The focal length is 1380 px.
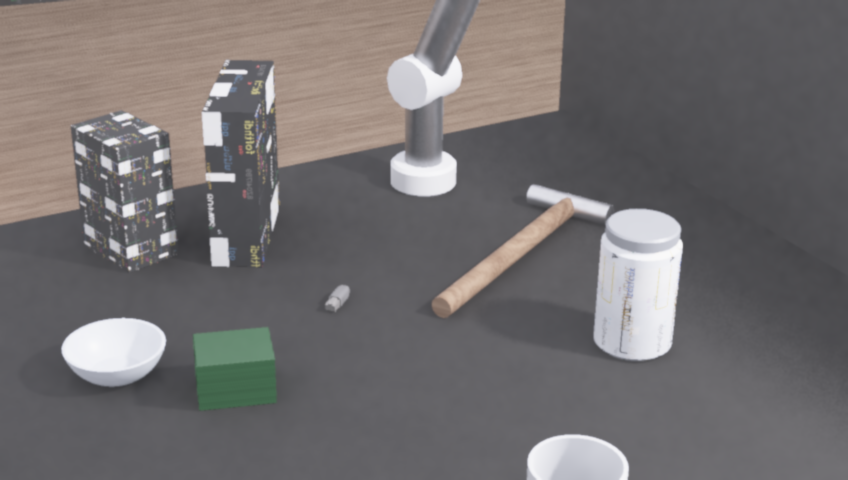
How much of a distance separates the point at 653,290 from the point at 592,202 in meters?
0.340

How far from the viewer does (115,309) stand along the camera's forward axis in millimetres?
1526

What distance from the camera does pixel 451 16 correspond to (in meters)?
1.669

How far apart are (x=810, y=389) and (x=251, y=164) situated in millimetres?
650

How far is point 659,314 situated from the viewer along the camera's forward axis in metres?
1.417

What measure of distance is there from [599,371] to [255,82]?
526mm

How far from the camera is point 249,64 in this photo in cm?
166.3

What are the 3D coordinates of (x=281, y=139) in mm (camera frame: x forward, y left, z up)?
(3535, 364, 257)

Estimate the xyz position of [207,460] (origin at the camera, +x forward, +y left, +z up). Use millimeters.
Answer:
(1281, 200, -204)

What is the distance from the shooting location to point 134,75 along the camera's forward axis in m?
3.934

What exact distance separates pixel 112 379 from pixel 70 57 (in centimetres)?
287.8

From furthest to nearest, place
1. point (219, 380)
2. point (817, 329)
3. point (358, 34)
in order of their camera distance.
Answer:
1. point (358, 34)
2. point (817, 329)
3. point (219, 380)

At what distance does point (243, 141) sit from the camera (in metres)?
1.544

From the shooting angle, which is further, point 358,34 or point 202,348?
point 358,34

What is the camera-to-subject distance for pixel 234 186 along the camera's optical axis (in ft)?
5.150

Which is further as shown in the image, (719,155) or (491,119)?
(491,119)

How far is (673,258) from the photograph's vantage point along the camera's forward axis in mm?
1395
